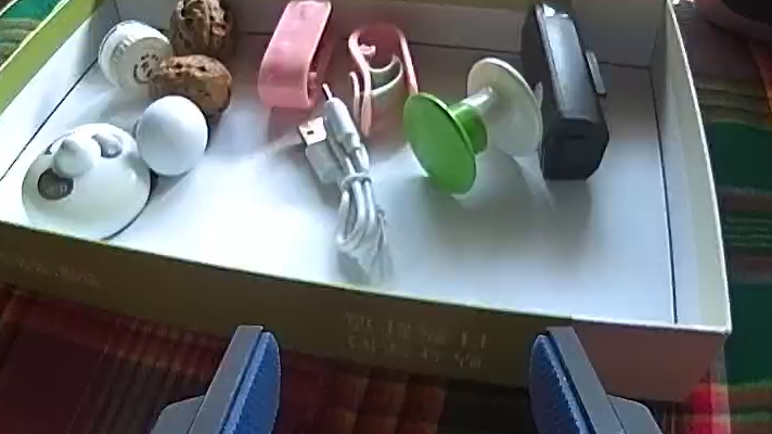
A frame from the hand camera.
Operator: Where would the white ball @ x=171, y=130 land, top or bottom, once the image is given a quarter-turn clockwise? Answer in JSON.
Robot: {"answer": "top"}
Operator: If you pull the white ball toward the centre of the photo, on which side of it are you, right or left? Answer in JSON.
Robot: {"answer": "right"}
